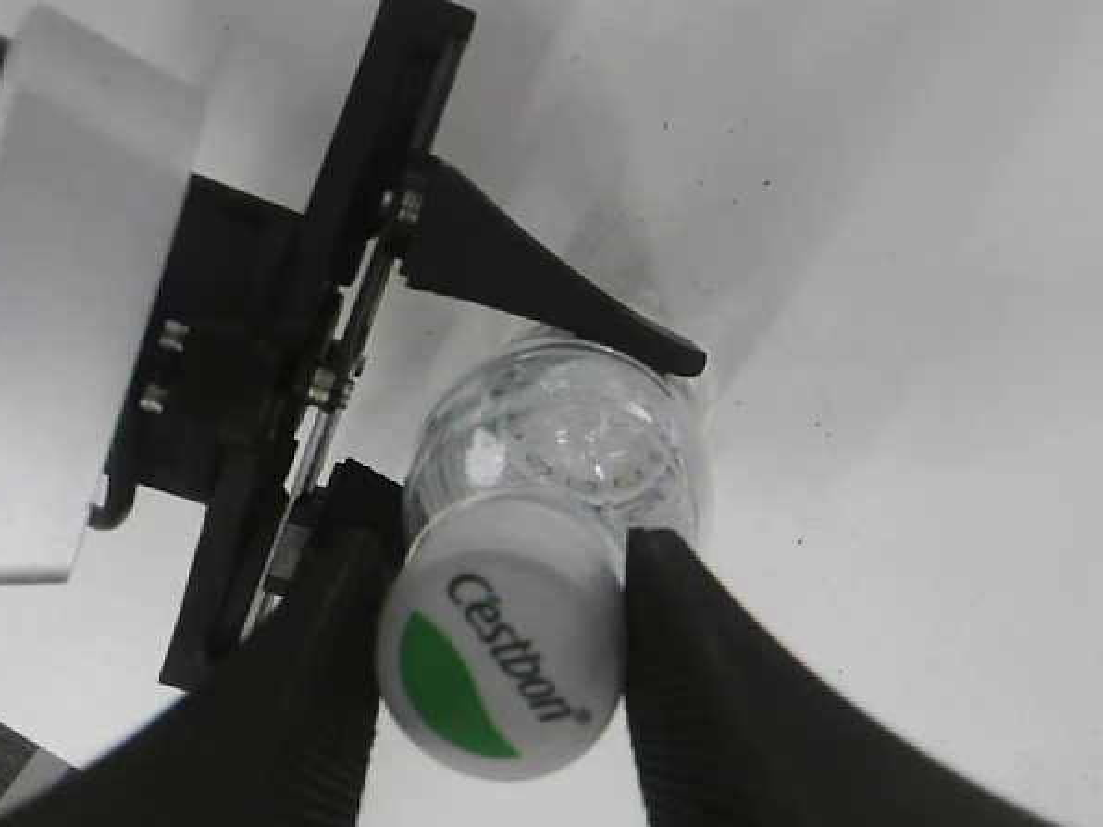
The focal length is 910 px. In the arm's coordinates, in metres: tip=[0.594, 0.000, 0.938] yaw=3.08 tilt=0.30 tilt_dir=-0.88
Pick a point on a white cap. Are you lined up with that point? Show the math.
White cap: at (502, 641)
Going straight down, the gripper lands at: (506, 600)
Error right in the picture ≈ 0.003 m
Error up in the picture ≈ 0.002 m
Picture right, in the arm's axes = (cos(yaw), sin(yaw)) = (cos(3.08), sin(3.08)) = (-0.998, 0.062)
Picture up, in the arm's axes = (-sin(yaw), cos(yaw)) = (-0.062, -0.998)
Move = error right × picture right + error up × picture up = 0.003 × (-0.998, 0.062) + 0.002 × (-0.062, -0.998) = (-0.003, -0.002) m
Goal = tip + move = (0.594, 0.000) + (-0.003, -0.002) = (0.591, -0.002) m
Length of the move = √((-0.003)² + (-0.002)²) = 0.004 m
Lined up (within 0.02 m)? 0.004 < 0.02, so yes
